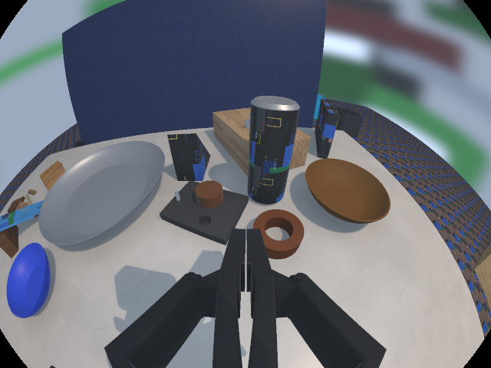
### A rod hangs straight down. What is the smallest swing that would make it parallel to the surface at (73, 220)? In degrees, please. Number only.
90

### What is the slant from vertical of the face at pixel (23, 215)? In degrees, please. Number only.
69

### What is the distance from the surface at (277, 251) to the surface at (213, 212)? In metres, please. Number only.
0.090

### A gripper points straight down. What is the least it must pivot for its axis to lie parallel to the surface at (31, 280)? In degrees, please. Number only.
89

